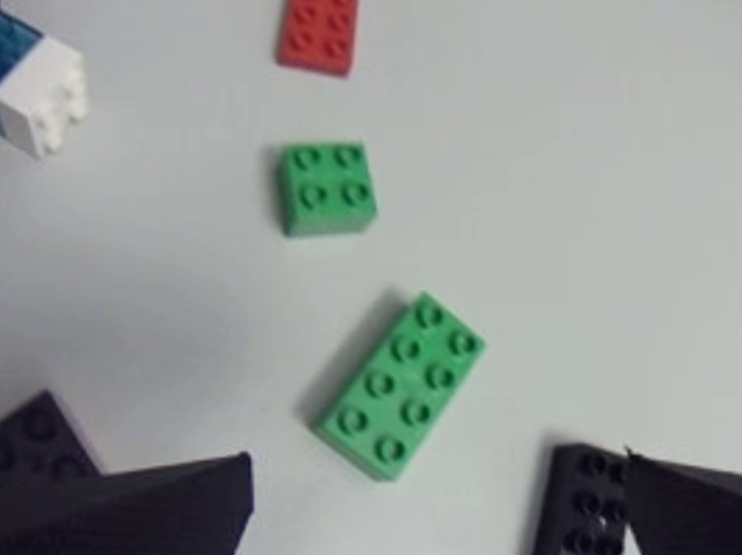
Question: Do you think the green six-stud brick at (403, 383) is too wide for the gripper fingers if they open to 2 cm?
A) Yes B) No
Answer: A)

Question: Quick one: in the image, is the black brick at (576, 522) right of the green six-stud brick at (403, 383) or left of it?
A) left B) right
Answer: B)

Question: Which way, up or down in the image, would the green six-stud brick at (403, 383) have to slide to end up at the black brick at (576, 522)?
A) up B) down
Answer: B)

